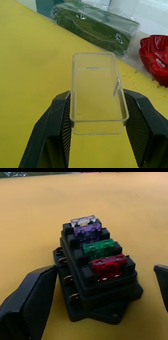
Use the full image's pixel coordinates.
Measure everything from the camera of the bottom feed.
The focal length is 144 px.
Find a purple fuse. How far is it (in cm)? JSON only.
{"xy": [87, 231], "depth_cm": 10.6}
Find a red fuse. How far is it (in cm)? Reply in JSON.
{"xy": [108, 266], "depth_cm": 8.4}
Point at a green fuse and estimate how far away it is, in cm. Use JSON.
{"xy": [98, 248], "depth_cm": 9.1}
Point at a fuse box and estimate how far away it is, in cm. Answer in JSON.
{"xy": [96, 280], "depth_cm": 8.5}
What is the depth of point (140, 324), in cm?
9.0
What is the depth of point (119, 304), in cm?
9.5
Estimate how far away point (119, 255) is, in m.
0.089
